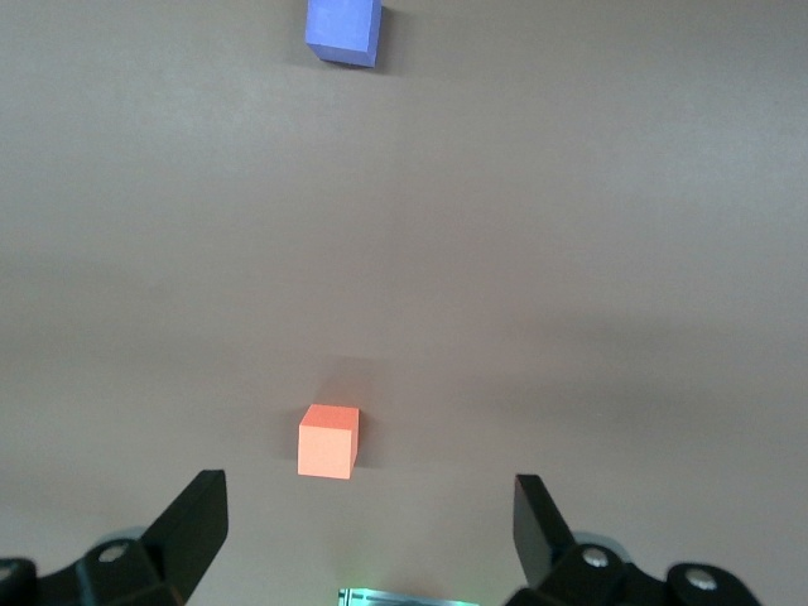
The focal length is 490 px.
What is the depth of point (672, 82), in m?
0.501
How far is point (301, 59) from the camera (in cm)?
51.2
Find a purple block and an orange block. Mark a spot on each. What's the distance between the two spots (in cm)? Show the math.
Purple block: at (344, 27), depth ~ 44.9 cm
Orange block: at (327, 442), depth ~ 55.3 cm
Difference across the image ~ 41.4 cm
Depth difference = 55.3 - 44.9 = 10.4 cm
Distance = sqrt(difference across the image**2 + depth difference**2) = sqrt(41.4**2 + 10.4**2) = 42.7 cm
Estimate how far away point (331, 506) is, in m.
0.634
